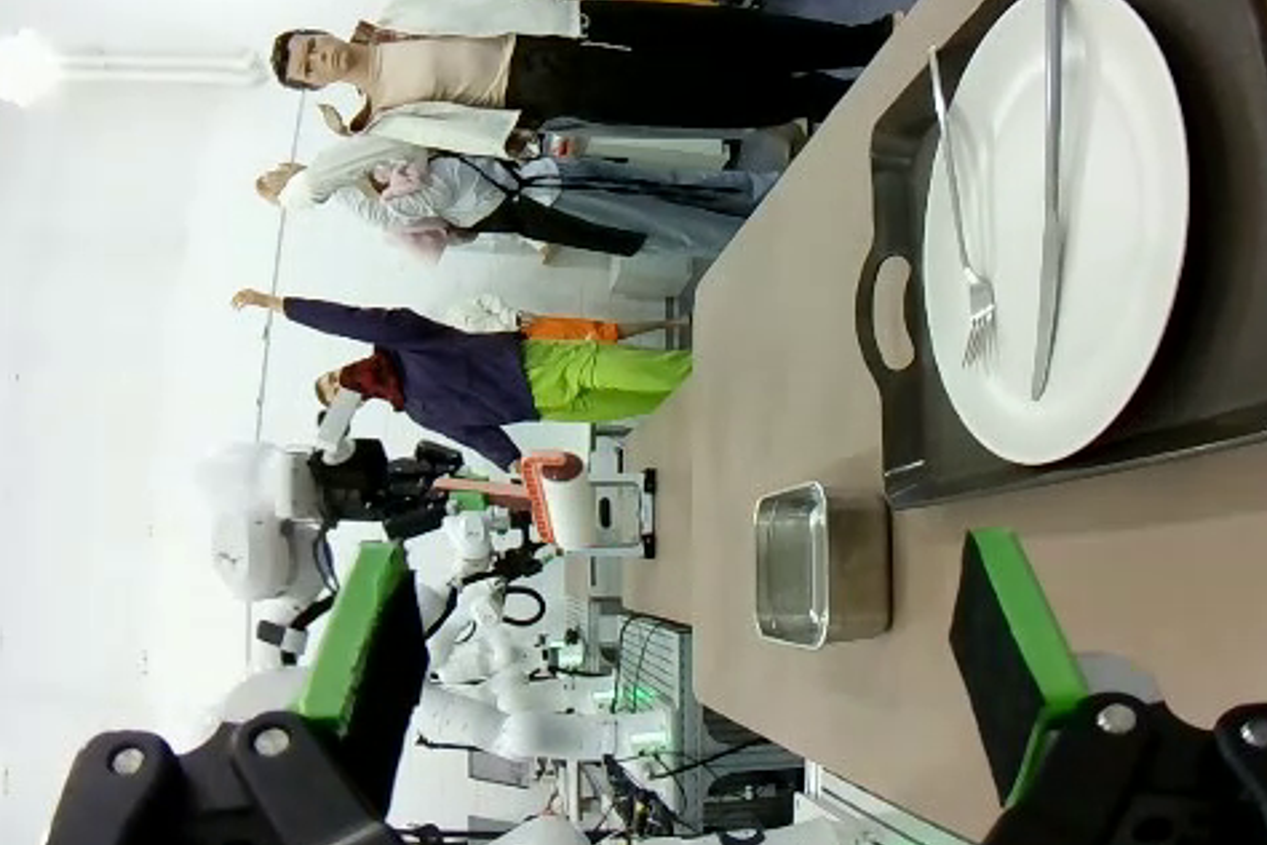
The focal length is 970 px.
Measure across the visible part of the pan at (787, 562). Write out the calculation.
Physical size ≈ 12.1 cm
Edges: (823, 485), (823, 645)
Size in the image = 645 - 485 = 160 px
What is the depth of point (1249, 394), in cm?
36.0
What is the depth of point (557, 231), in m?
3.18
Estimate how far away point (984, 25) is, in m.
0.57
